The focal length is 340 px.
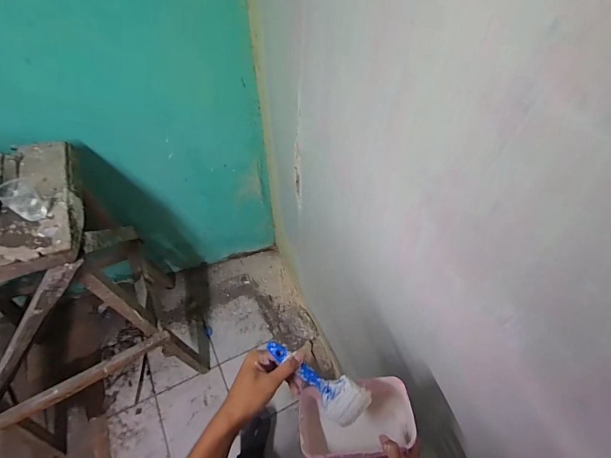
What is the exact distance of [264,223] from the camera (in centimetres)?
176.6

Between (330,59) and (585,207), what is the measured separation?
0.521 m

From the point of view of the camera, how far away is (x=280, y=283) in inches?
72.90

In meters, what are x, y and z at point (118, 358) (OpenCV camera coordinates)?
(-0.614, 0.431, 1.227)

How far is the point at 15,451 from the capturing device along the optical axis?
56.80 inches

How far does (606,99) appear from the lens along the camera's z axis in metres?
0.247

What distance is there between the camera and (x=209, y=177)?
143.1 centimetres

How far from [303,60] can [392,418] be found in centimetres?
75.5

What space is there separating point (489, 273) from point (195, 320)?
61.38 inches

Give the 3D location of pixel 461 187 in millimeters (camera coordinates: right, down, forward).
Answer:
(207, -54, 434)

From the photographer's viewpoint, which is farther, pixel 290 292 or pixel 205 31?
pixel 290 292

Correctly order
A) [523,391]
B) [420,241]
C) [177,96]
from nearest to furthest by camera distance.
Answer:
[523,391], [420,241], [177,96]

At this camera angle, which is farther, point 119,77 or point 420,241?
point 119,77

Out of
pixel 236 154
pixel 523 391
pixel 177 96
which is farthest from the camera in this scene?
pixel 236 154

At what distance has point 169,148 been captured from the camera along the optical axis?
1.302 meters

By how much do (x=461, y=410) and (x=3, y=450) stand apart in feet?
5.641

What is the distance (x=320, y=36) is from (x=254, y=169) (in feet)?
2.780

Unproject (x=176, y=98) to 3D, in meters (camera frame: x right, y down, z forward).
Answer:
(-0.412, -0.425, 1.174)

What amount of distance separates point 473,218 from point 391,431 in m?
0.410

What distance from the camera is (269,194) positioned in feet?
5.248

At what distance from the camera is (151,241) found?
1635 mm

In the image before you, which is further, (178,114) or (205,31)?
(178,114)

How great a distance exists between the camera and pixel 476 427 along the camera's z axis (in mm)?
593
